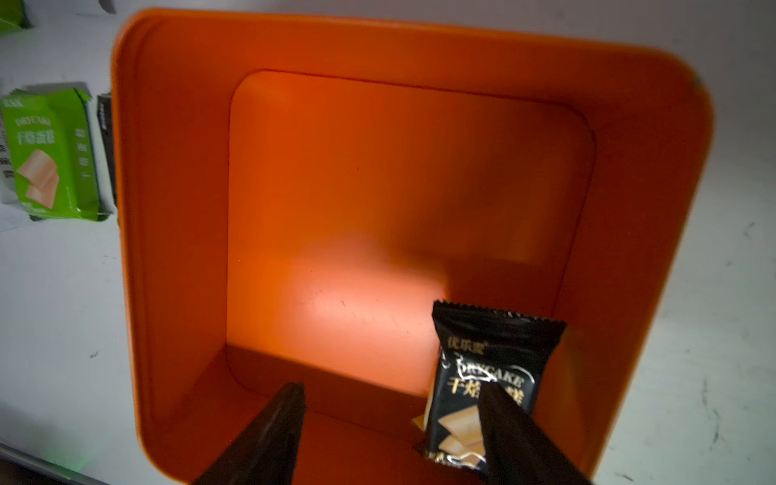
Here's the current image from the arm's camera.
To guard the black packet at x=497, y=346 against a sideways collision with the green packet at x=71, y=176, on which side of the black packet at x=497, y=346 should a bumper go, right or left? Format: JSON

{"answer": "left"}

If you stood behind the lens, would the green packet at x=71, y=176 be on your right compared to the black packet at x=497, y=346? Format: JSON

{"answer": "no"}

